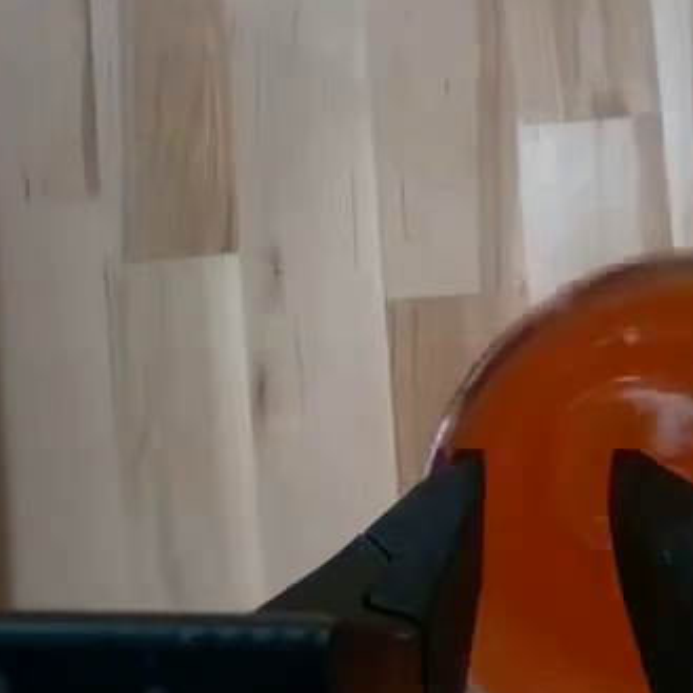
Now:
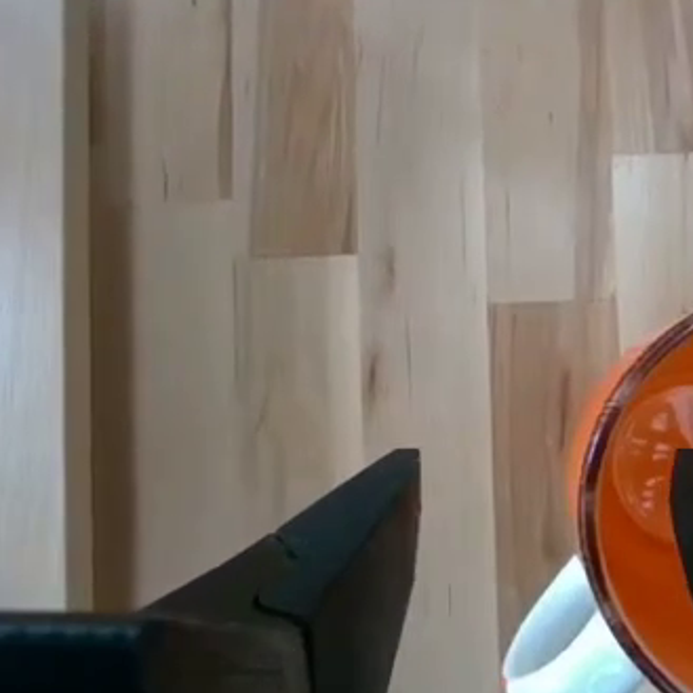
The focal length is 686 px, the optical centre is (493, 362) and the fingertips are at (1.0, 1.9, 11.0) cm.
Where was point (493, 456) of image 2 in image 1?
[398, 468]
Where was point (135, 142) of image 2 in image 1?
out of view
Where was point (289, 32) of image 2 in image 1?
[153, 11]
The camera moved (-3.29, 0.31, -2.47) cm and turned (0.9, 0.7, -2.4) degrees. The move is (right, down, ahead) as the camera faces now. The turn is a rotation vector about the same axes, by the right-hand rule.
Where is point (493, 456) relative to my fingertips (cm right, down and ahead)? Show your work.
Same point in image 1: (398, 468)
Lens distortion: small
Without the rotation = (398, 468) rotated by (-0.9, -0.7, 2.4) degrees = (385, 475)
Disparity in x = 385 − 493 = -108 px
Pixels from centre = 385 − 493 = -108 px
Depth = (focal length × move right − pixels from centre × move ahead) ÷ disparity = (686 × (-3.29) − (-108) × (-2.47)) ÷ (-108) = (-2256.94 − 266.76) ÷ (-108) = -2523.7 ÷ (-108) = 23.4 cm
Right of the camera = (x − centre x) × depth ÷ focal length = (493 − 493) × 23.4 ÷ 686 = 0.0 cm
Down from the camera = (y − centre y) × depth ÷ focal length = (456 − 362) × 23.4 ÷ 686 = 3.2 cm
Offset = (right, down, depth) − fingertips = (0.0, 3.2, 23.4) − (1.0, 1.9, 11.0) = (-1.0, 1.3, 12.4) cm
Is that point where the fingertips would close? no
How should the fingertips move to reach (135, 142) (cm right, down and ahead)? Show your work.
Same point in image 1: out of view, so can't triangulate
Estimated depth ≈ 23.9 cm
Right of the camera ≈ -12.6 cm
Down from the camera ≈ -7.8 cm
Offset = (right, down, depth) − fingertips = (-12.6, -7.8, 23.9) − (1.0, 1.9, 11.0) = (-13.6, -9.7, 12.9) cm
Is that point where the fingertips would close? no
